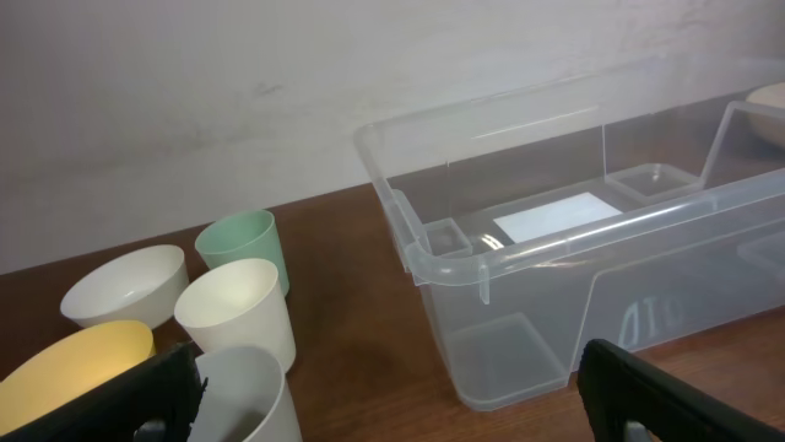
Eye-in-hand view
Operator: If the frame stays fixed, which way must the picture move to put the white label at [582, 209] in the centre, right or left?
Robot: Left
Operator: With columns numbered from the right edge, is the column shift that would bring the white bowl at [99, 300] to the centre negative or positive?
Robot: Negative
Operator: For a person standing where the camera is and facing the same way, which hand, left or right, is nearer to the white label at [582, 209]?
Robot: Right
